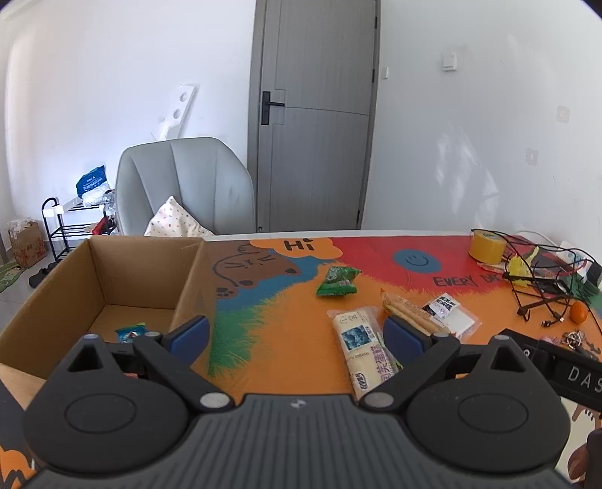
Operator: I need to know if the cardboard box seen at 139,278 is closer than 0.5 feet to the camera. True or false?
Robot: false
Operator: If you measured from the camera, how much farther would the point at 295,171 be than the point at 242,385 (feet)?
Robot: 5.4 feet
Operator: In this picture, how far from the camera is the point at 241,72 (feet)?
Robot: 4.9 feet
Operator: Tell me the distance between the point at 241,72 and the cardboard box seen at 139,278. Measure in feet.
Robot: 5.6 feet
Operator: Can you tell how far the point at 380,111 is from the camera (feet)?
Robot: 5.5 feet
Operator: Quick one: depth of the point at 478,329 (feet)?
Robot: 1.0 feet
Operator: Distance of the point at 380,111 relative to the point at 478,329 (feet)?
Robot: 5.7 feet
